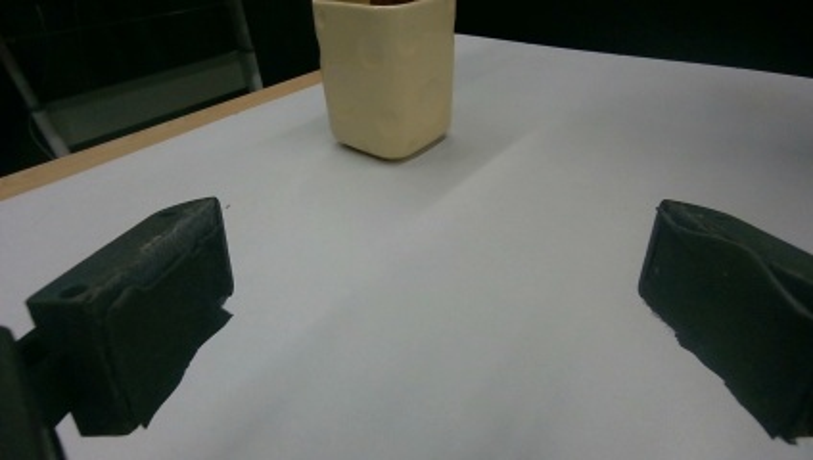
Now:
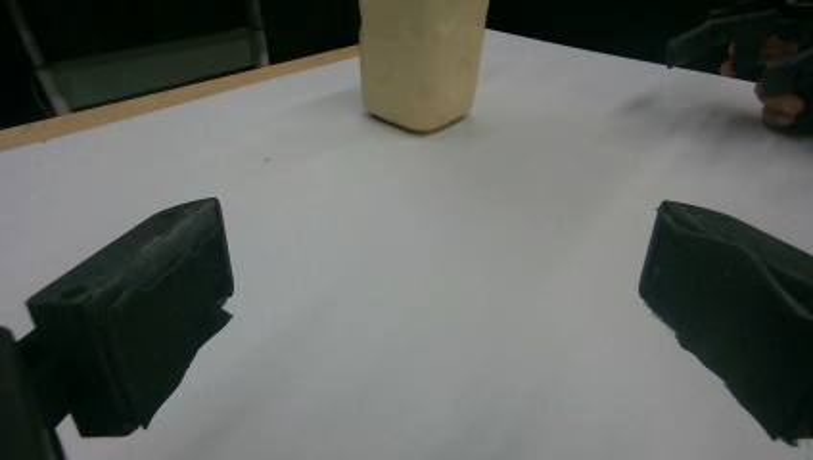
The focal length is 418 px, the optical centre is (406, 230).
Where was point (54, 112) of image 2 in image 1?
[54, 153]
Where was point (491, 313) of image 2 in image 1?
[466, 381]
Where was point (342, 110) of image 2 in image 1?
[313, 141]
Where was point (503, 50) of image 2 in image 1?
[486, 57]
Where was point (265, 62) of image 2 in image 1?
[259, 84]
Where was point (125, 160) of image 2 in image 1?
[79, 220]
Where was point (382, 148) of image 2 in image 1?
[353, 182]
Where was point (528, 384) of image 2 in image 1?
out of view
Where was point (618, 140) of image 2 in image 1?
[610, 150]
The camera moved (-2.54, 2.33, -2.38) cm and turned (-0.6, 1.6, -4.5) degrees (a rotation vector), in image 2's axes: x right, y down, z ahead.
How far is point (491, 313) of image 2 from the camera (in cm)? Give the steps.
In image 1: (466, 381)
Lens distortion: small
Without the rotation = (466, 381) rotated by (0.6, -1.6, 4.5) degrees = (442, 379)
Shift in y = 379 - 313 = 66 px
Pixels from centre = 379 - 230 = 149 px
Depth = (focal length * move down - pixels from centre * move ahead) / shift = (418 * 2.33 - 149 * (-2.38)) / 66 = (973.94 - (-354.62)) / 66 = 1328.56 / 66 = 20.1 cm
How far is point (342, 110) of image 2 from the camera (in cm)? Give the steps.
In image 1: (313, 141)
Lens distortion: small
Without the rotation = (313, 141) rotated by (0.6, -1.6, 4.5) degrees = (308, 128)
Shift in x = 308 - 342 = -34 px
Pixels from centre = 308 - 406 = -98 px
Depth = (focal length * move right - pixels from centre * move ahead) / shift = (418 * (-2.54) - (-98) * (-2.38)) / (-34) = (-1061.72 - 233.24) / (-34) = -1294.96 / (-34) = 38.1 cm
